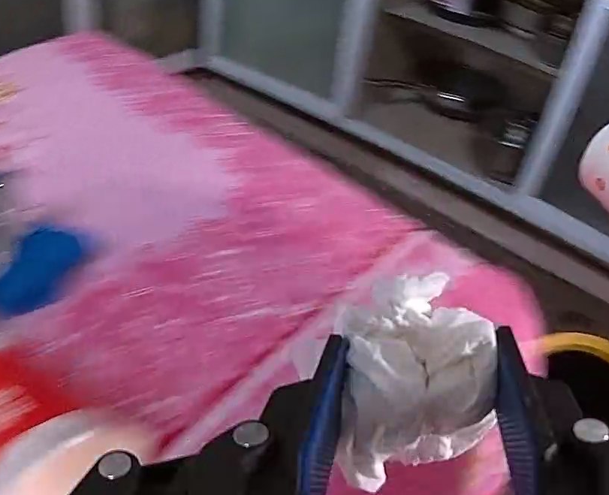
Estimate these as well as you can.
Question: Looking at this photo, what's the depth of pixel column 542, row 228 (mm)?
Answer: 1028mm

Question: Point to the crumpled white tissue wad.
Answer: column 418, row 383

